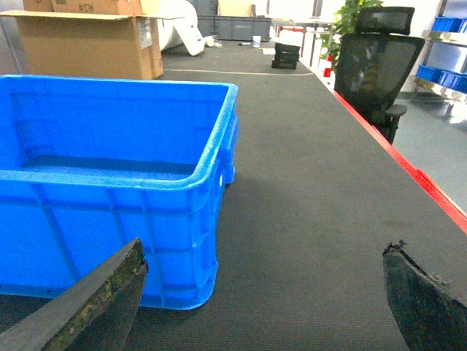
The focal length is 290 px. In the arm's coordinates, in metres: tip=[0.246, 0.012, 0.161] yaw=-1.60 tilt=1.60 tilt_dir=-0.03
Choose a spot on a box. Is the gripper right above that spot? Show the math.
Box: at (110, 205)
Spot straight below the gripper: below the picture
Offset right in the picture: about -0.118 m
Offset up in the picture: about 0.124 m
Picture right, in the arm's axes = (cos(yaw), sin(yaw)) = (cos(-1.60), sin(-1.60)) = (-0.029, -1.000)
Picture up, in the arm's axes = (-sin(yaw), cos(yaw)) = (1.000, -0.029)
Move = offset right * picture right + offset up * picture up = -0.118 * (-0.029, -1.000) + 0.124 * (1.000, -0.029) = (0.127, 0.114) m
Goal = tip + move = (0.246, 0.012) + (0.127, 0.114) = (0.373, 0.126) m
Length of the move = sqrt(0.127^2 + 0.114^2) = 0.171 m
Lined up (within 0.02 m)? 0.171 >= 0.02, so no
